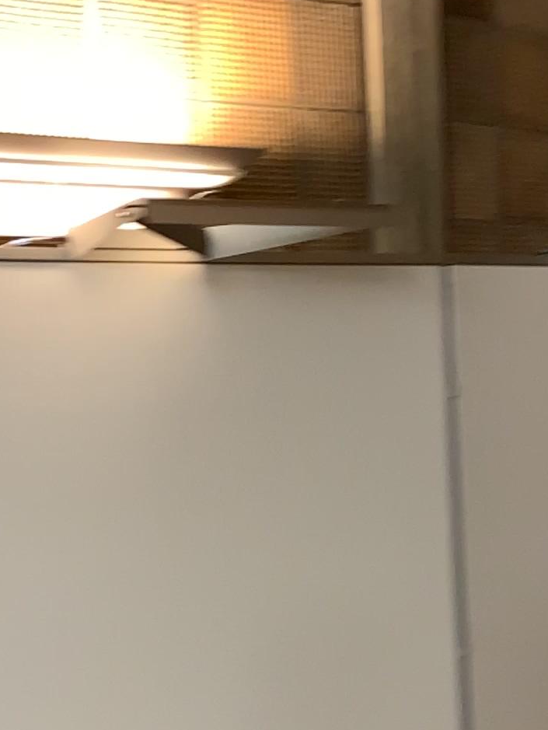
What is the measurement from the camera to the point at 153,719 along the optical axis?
246 cm

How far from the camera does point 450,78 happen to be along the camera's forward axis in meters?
3.27

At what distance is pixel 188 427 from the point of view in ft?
8.29

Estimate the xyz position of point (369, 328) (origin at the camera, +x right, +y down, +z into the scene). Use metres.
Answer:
(0.21, -0.08, 2.77)

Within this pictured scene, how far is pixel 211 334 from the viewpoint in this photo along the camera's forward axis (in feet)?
8.42

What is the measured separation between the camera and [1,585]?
7.59 ft

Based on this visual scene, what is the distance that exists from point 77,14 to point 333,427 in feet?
3.43

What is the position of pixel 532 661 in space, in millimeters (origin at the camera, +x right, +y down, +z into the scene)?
(636, 728, 3006)

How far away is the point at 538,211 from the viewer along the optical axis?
3.49 meters

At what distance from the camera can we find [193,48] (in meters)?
2.86

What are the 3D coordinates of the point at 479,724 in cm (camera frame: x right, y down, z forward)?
(49, 85, 288)

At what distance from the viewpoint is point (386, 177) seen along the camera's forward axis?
10.1 feet

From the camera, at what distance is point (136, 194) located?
2.66 metres

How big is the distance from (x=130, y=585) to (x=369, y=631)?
59 cm
